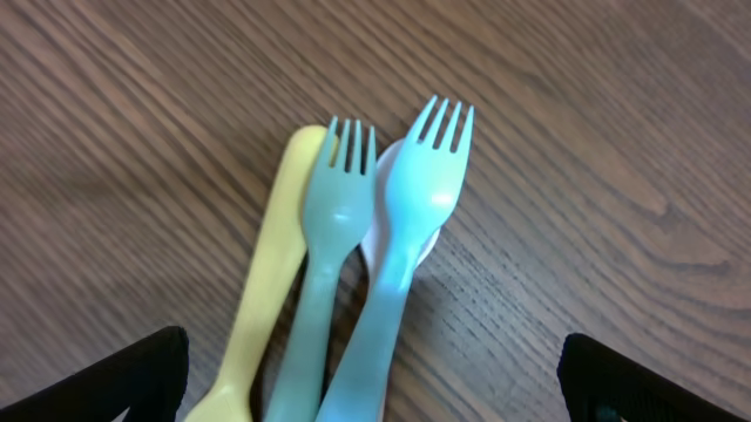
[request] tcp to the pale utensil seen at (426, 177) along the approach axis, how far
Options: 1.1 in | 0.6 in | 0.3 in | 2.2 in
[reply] 2.2 in
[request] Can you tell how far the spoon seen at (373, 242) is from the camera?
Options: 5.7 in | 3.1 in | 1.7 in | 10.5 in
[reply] 5.7 in
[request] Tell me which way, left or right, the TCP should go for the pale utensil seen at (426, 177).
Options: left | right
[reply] right
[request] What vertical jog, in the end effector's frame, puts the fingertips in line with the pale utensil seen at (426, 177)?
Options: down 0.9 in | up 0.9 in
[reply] up 0.9 in
